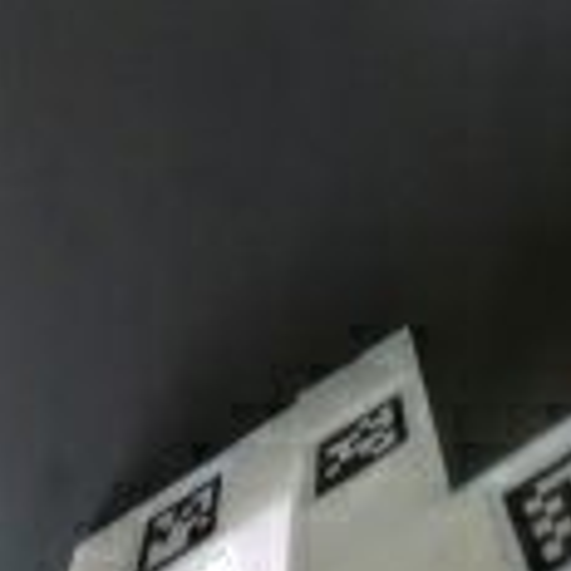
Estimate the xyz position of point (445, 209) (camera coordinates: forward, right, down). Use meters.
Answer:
(0.191, 0.040, -0.011)

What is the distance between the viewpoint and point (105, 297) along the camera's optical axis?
0.648ft

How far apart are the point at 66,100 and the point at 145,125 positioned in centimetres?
1.8

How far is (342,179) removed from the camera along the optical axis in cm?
19.2

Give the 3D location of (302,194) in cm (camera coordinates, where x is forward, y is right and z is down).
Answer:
(19.3, 0.4, -1.3)

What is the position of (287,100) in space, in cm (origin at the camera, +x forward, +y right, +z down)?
(19.0, 0.1, -2.5)

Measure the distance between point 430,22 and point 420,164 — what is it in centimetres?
1.9

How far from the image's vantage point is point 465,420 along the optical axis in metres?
0.197

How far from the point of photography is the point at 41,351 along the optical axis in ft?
0.654

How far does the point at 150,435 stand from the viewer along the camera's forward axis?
20.1cm

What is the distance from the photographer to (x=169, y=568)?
141 millimetres

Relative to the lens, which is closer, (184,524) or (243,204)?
(184,524)

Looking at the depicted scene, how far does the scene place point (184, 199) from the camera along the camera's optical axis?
7.63 inches

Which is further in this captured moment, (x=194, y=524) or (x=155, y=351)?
(x=155, y=351)

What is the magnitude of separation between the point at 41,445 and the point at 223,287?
5.1 centimetres

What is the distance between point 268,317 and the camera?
0.644 feet

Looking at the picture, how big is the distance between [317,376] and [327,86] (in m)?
0.041

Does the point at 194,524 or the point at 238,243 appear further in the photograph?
the point at 238,243

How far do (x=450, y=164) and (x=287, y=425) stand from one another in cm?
5.4

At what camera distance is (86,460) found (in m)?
0.202
